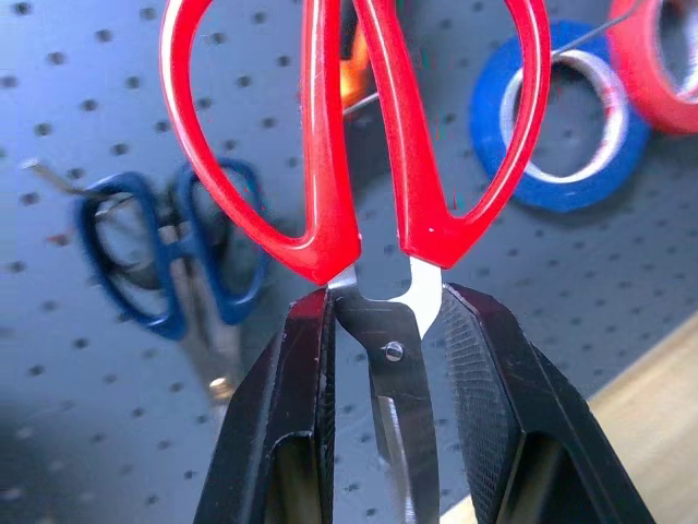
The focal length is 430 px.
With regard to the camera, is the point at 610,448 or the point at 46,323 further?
the point at 46,323

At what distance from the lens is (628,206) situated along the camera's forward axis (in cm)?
31.0

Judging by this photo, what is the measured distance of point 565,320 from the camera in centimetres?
32.1

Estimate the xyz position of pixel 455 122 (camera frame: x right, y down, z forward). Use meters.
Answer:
(0.063, -0.085, 0.260)

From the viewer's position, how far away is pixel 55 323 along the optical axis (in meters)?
0.236

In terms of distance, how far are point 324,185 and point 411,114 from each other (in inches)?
0.99

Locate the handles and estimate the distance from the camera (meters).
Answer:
[326, 164], 0.096 meters

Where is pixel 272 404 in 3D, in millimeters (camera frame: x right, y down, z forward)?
(-12, 22, 66)

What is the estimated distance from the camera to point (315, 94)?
0.310ft

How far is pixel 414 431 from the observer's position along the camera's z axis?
0.103 m

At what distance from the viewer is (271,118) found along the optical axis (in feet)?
0.805

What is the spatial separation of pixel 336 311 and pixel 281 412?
3.7 cm

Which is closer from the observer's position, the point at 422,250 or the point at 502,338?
the point at 502,338

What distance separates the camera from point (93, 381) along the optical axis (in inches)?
9.70

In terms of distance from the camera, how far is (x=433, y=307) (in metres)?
0.101

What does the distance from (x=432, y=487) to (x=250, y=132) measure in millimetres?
205

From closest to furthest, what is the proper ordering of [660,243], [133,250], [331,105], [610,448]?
1. [610,448]
2. [331,105]
3. [133,250]
4. [660,243]

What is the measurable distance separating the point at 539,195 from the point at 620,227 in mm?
87
